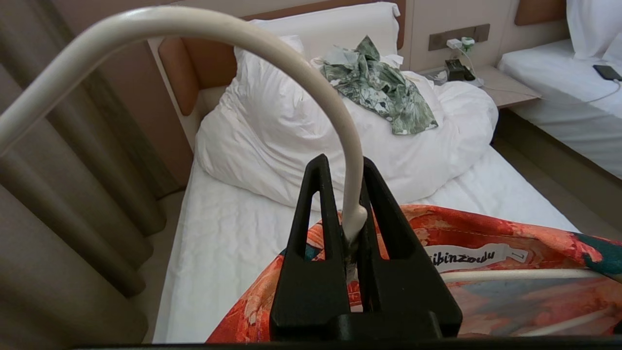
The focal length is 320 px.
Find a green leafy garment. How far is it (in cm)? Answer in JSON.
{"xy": [372, 83], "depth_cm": 95.6}
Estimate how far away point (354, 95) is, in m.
0.947
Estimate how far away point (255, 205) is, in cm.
112.2
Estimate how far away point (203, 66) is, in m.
1.564
